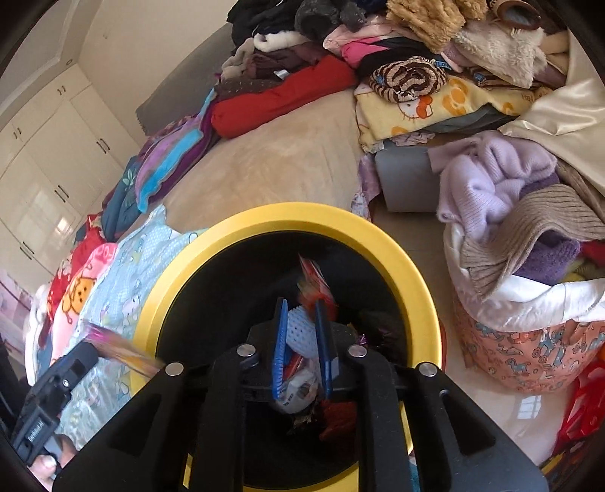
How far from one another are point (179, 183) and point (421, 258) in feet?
2.713

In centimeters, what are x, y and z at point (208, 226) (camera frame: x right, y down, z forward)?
(-15.8, -3.9, 37.9)

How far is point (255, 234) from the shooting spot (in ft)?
0.770

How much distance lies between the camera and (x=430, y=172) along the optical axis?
54.0 centimetres

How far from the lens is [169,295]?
0.220 metres

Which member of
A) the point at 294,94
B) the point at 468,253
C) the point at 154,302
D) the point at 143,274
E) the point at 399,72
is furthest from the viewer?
the point at 294,94

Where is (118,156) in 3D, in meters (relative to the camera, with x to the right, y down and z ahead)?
(-2.319, -1.175, 2.109)

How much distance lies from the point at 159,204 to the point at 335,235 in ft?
2.303

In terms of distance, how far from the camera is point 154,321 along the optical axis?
0.659 feet

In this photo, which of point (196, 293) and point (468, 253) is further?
point (468, 253)

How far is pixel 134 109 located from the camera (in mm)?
1792

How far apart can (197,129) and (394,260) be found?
2.926 ft

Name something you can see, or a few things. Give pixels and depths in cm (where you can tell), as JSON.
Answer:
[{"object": "red wrapper", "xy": [316, 284]}, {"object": "bin", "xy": [408, 265], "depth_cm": 14.4}]

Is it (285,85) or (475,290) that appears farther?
(285,85)

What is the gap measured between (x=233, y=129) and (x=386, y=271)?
732 millimetres

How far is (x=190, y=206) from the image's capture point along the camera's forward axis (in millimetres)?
485

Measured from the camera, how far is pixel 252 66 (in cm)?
60.1

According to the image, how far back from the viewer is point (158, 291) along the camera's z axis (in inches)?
8.49
